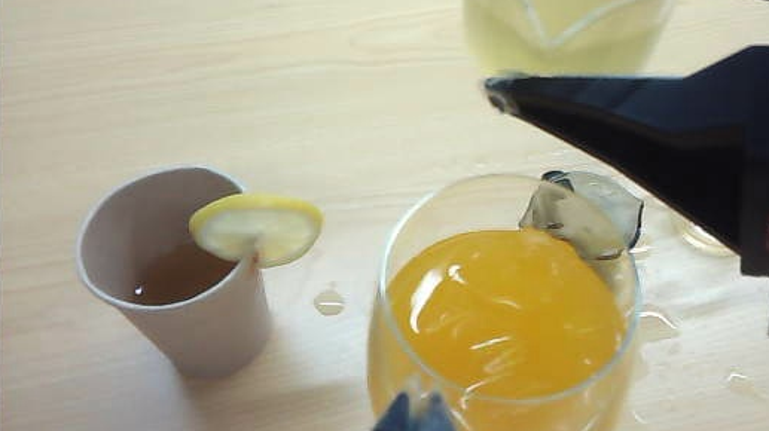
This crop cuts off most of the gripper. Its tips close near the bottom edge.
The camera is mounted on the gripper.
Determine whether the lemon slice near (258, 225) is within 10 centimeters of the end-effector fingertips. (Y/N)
N

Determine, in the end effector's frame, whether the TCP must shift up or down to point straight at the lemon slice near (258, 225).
down

